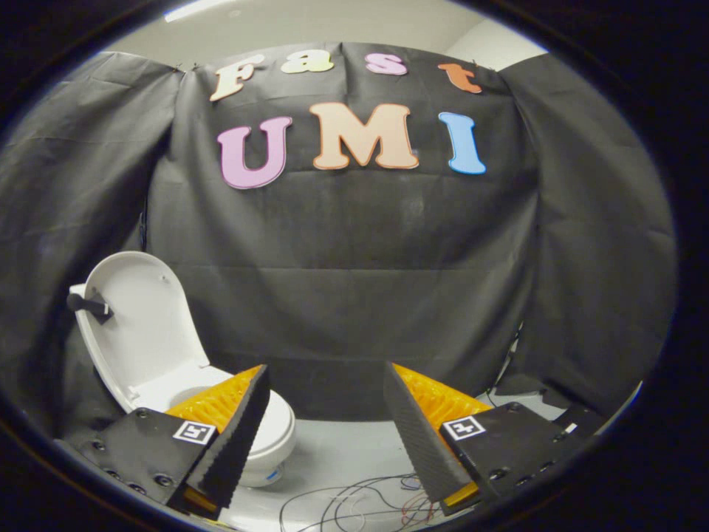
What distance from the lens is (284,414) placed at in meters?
0.392

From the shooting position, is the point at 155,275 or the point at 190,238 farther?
the point at 190,238

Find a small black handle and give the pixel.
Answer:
[90,306]

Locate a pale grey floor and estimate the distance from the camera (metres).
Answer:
(339, 451), 0.565 metres

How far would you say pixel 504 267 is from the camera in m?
0.749

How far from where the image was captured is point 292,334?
2.583ft

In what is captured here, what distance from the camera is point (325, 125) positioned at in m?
0.683

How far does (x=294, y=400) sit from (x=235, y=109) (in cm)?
138.2

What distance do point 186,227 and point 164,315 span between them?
1.332 ft

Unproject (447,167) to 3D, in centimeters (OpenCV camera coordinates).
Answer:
(32.0, -37.9, 71.0)

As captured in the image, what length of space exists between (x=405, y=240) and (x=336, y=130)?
479mm

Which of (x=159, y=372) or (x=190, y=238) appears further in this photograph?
(x=190, y=238)

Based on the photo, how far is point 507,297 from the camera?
745 mm

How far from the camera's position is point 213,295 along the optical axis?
77.4 cm

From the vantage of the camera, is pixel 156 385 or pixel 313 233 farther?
pixel 313 233

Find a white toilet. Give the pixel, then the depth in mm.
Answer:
[275, 432], 340 mm

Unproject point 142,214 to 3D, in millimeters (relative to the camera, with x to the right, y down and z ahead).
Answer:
(-868, -264, 699)

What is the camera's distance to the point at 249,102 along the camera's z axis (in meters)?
0.676

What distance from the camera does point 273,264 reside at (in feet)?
2.521

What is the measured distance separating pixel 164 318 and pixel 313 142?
31.59 inches
